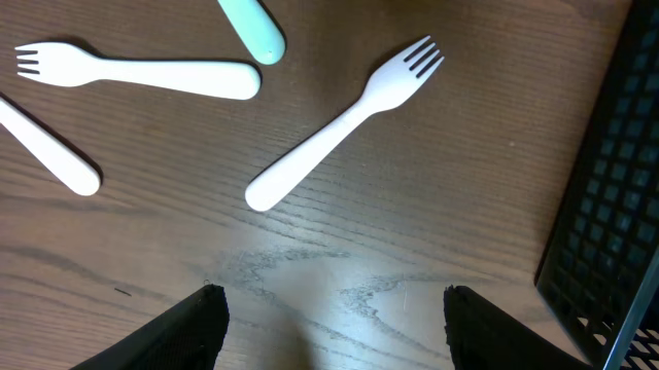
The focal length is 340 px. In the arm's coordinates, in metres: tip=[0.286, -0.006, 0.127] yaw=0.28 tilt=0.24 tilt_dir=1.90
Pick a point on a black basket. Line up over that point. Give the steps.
Black basket: at (598, 272)
Where the gripper would land: (333, 191)
Error right in the image ≈ 0.149 m
Error up in the image ≈ -0.031 m
Image right, in the arm's axes = (cos(yaw), sin(yaw)) = (cos(0.28), sin(0.28)) = (0.961, 0.276)
Image up, in the arm's axes = (-sin(yaw), cos(yaw)) = (-0.276, 0.961)
Move = error right × image right + error up × image up = 0.149 × (0.961, 0.276) + (-0.031) × (-0.276, 0.961) = (0.152, 0.011) m
New position = tip + move = (0.286, -0.006) + (0.152, 0.011) = (0.438, 0.005) m
Distance to move = √(0.152² + 0.011²) = 0.152 m
Lined up before moving (within 0.02 m)? 0.152 ≥ 0.02, so no
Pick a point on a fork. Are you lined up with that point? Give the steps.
Fork: at (402, 75)
Where the gripper would land: (333, 191)
Error right in the image ≈ 0.041 m
Error up in the image ≈ 0.077 m
Image right, in the arm's axes = (cos(yaw), sin(yaw)) = (cos(0.28), sin(0.28)) = (0.961, 0.276)
Image up, in the arm's axes = (-sin(yaw), cos(yaw)) = (-0.276, 0.961)
Move = error right × image right + error up × image up = 0.041 × (0.961, 0.276) + 0.077 × (-0.276, 0.961) = (0.018, 0.085) m
New position = tip + move = (0.286, -0.006) + (0.018, 0.085) = (0.304, 0.079) m
Distance to move = √(0.018² + 0.085²) = 0.087 m
Lined up (within 0.02 m)? 0.087 ≥ 0.02, so no
